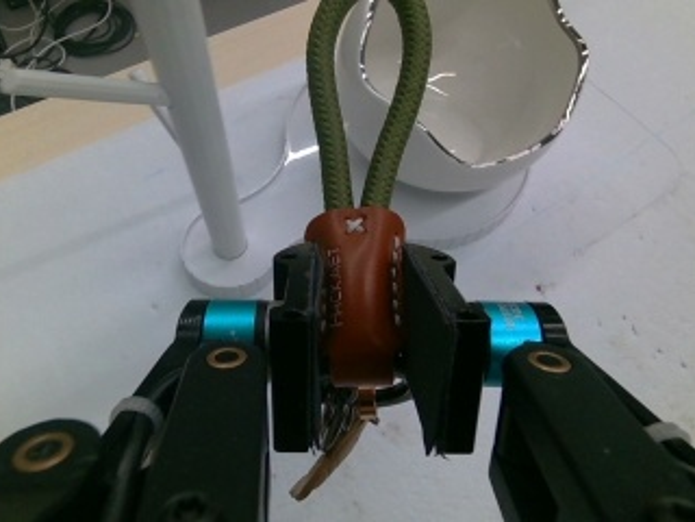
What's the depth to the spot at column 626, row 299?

roughly 29.9 cm

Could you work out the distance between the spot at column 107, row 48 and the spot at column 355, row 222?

roughly 146.7 cm

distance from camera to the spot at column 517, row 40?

roughly 29.0 cm

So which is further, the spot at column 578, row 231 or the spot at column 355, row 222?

the spot at column 578, row 231

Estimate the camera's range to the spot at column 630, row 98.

roughly 38.0 cm

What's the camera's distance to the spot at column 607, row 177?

roughly 34.2 cm

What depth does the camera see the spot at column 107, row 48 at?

roughly 126.0 cm

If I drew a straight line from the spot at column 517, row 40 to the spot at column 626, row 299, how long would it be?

roughly 17.0 cm

